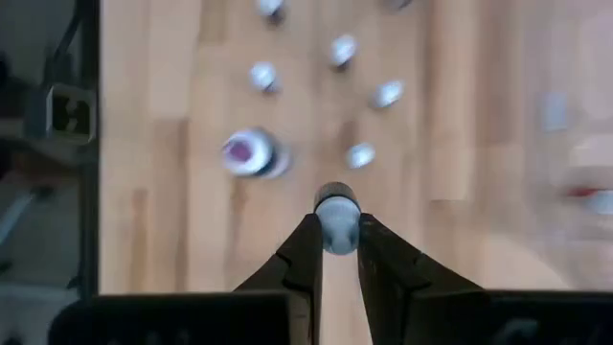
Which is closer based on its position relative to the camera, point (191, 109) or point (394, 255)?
point (394, 255)

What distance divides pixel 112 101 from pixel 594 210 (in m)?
0.462

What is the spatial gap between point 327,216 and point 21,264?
62.96 inches

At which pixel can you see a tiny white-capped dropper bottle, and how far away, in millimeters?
[336,213], 103 millimeters

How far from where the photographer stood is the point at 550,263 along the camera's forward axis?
0.274 meters

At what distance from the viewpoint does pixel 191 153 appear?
302 millimetres

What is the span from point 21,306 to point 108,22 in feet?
4.731

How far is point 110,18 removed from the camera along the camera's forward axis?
30.8cm

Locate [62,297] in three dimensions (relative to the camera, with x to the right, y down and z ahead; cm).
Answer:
(-95.7, 47.9, 117.8)

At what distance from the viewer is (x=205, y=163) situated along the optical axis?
30.1cm

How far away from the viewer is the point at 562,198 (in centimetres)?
27.3

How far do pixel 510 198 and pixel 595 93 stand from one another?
0.117 metres

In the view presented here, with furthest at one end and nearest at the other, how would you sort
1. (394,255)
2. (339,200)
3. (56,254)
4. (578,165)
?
(56,254) > (578,165) > (339,200) > (394,255)

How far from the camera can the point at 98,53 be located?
0.309 m

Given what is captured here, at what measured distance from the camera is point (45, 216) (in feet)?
3.831

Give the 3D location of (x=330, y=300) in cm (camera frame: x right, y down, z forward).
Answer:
(1.8, 12.0, 29.1)

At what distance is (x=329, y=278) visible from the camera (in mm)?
291
